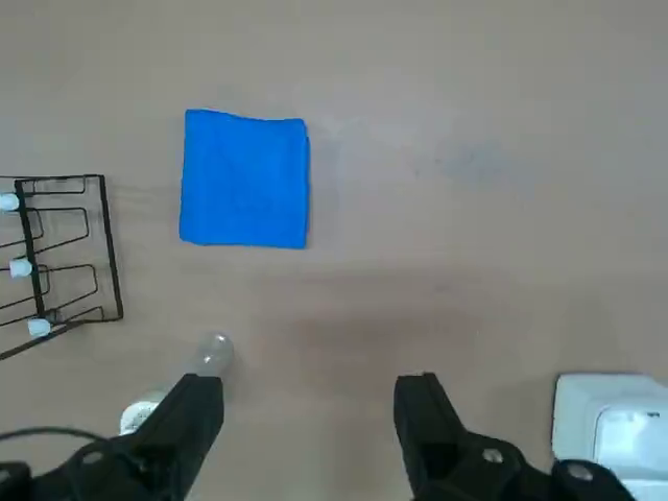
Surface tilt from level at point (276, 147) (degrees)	4
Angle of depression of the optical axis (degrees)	82
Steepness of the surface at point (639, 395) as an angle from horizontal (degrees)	86
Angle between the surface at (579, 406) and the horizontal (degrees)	90
